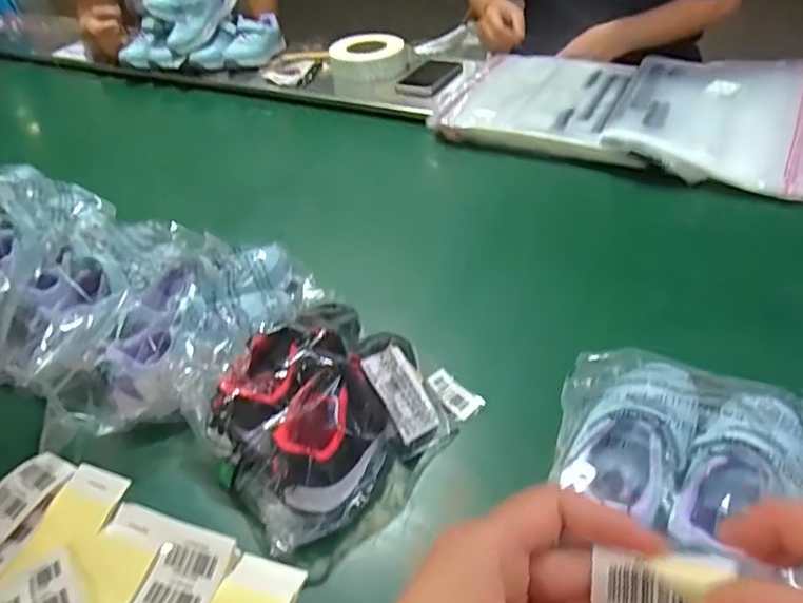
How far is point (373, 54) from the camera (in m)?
1.091
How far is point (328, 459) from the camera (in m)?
0.465
